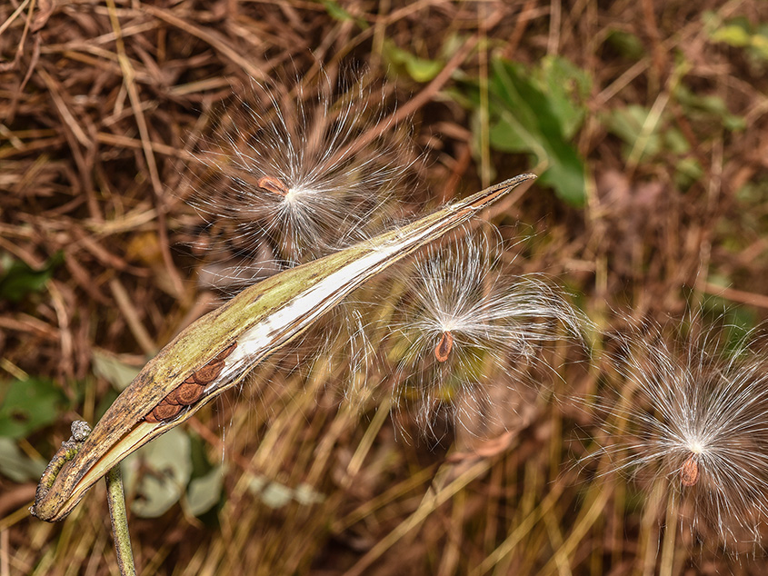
(1) What is the true 3D distance from the feathery white seed plume at (722, 427) to the milkweed seed pod at (232, 349)? Round it. Reply in plain English.
Solution: That's roughly 0.10 m.
(2) how far apart the point at (714, 458) and the point at (670, 547)
Round it. Reply in plain English.
Solution: I'd say 0.10 m.
(3) Which of the point at (103, 128) and the feathery white seed plume at (722, 427) is at the front, depth-wise? Reply in plain English.
Solution: The feathery white seed plume at (722, 427) is in front.
(4) Going by depth from the camera, is the milkweed seed pod at (232, 349) the nearer one relative to the point at (714, 458)?
Solution: yes
